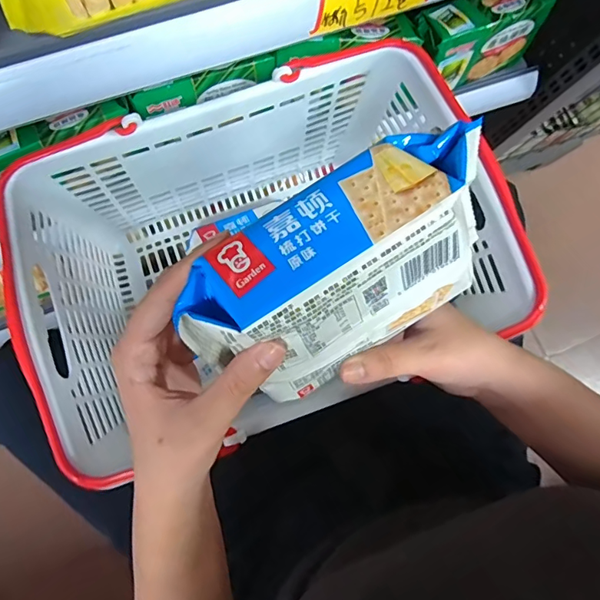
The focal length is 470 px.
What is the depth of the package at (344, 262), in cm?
24.1
